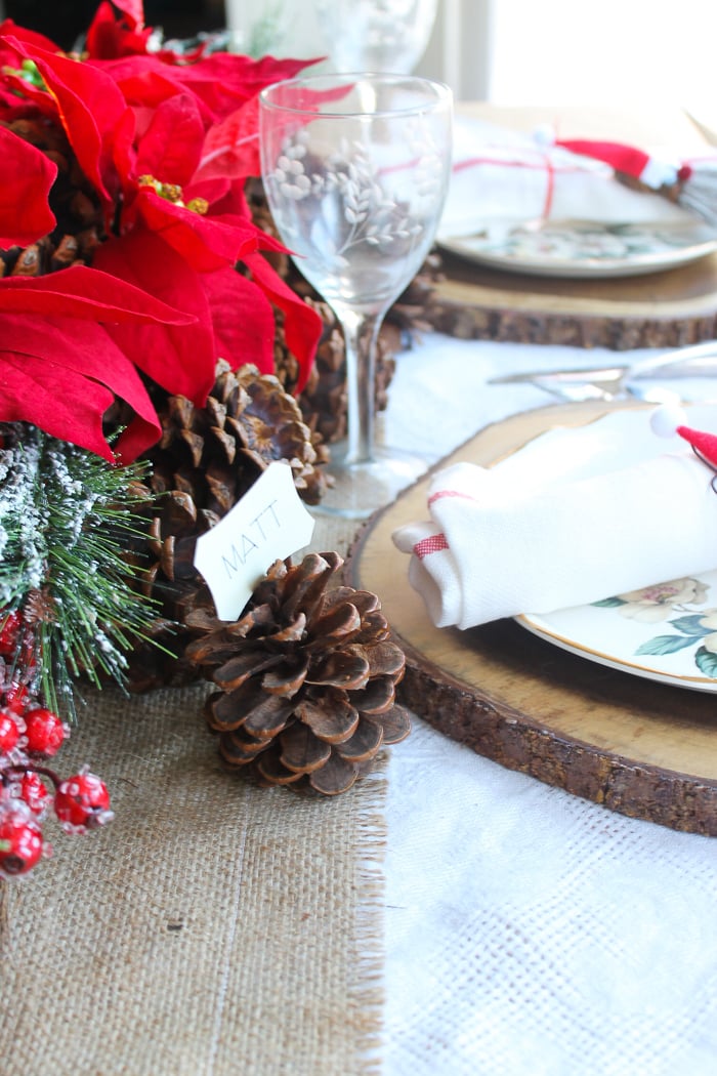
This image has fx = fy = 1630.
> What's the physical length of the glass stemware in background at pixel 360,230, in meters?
Approx. 0.160 m
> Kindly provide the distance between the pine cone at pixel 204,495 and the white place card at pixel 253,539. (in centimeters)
Approx. 4.1 cm
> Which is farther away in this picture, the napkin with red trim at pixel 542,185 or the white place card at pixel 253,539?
The napkin with red trim
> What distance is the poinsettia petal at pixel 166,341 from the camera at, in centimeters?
Approx. 53.3 cm
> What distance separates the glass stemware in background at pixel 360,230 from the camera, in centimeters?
Approx. 59.2 cm
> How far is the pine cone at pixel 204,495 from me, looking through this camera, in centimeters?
Approx. 53.4 cm
